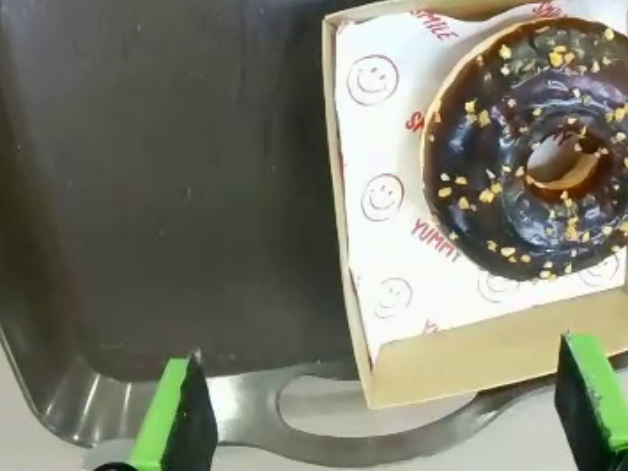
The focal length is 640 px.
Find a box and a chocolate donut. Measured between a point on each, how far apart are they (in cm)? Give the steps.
Box: pixel (512, 347), depth ≈ 24.6 cm
Chocolate donut: pixel (563, 77), depth ≈ 19.6 cm
Gap across the image ≈ 10.1 cm
Depth gap = 24.6 − 19.6 = 5.0 cm
Total distance = √(gap across the image² + depth gap²) = √(10.1² + 5.0²) = 11.3 cm
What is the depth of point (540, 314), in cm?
25.9
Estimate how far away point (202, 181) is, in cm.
22.5
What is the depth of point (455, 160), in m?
0.202
